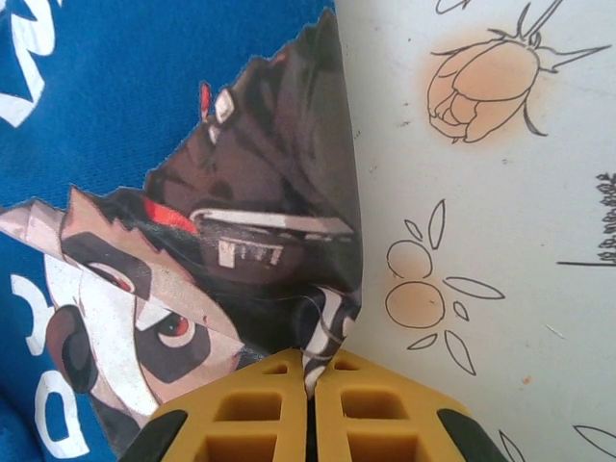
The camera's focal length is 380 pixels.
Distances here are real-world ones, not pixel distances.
The spot at pixel column 529, row 143 and the spot at pixel column 171, row 71 are 0.08 m apart.
Looking through the camera, the spot at pixel column 127, row 43 is about 0.09 m away.
As for the spot at pixel column 372, row 314 and the spot at pixel column 563, row 59, the farther away is the spot at pixel column 372, row 314.
Looking through the camera, the spot at pixel column 249, row 39 is about 0.08 m away.
Of the spot at pixel column 171, row 71 and the spot at pixel column 529, row 143, the one with the larger depth is the spot at pixel column 171, row 71.
From the viewpoint of this photo, the spot at pixel column 328, row 234 is 0.07 m away.
Going straight from the spot at pixel column 563, row 59 to the spot at pixel column 127, row 43 covers 0.09 m.
